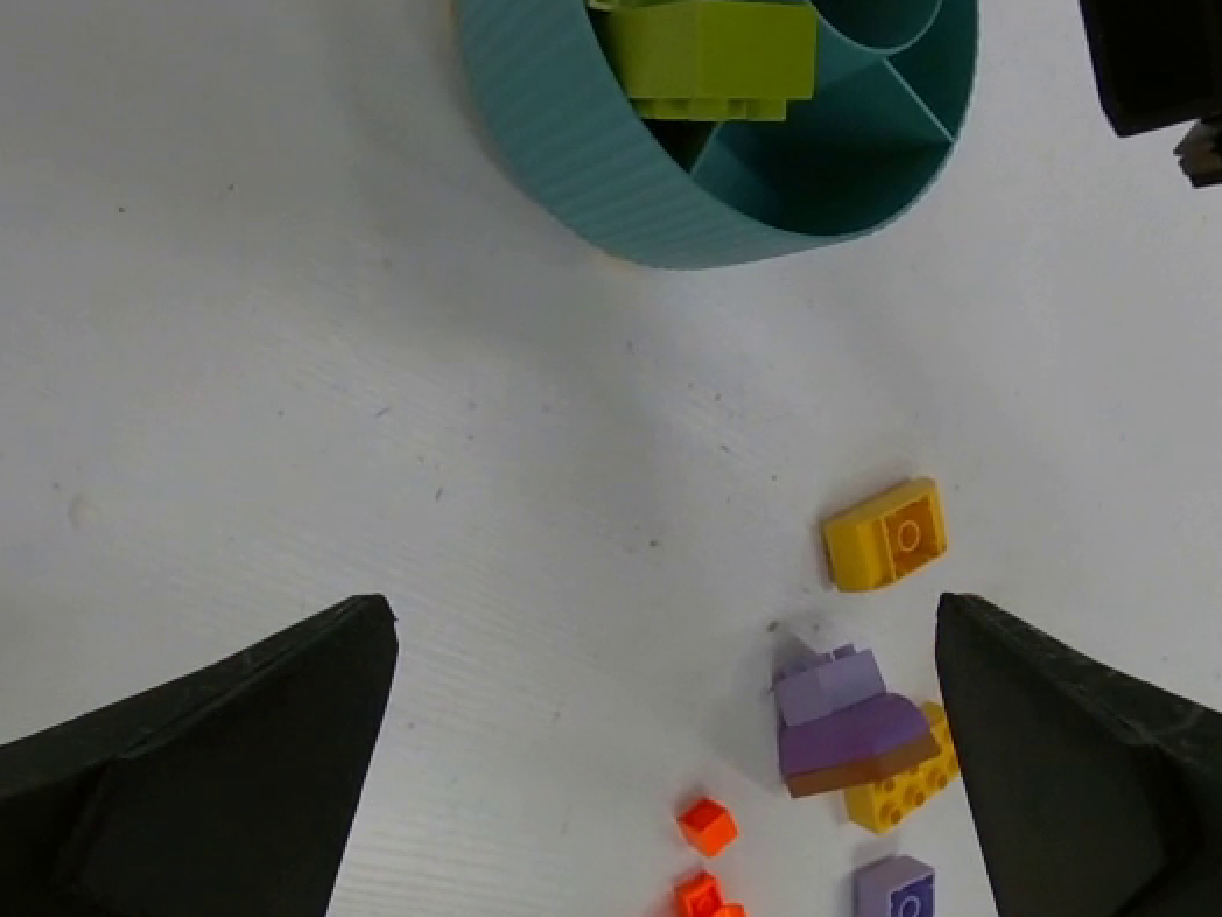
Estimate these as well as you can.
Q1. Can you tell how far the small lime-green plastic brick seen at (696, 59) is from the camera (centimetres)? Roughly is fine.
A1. 19

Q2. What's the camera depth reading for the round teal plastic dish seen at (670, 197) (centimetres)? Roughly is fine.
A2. 24

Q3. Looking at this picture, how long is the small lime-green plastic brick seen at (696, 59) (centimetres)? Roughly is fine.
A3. 5

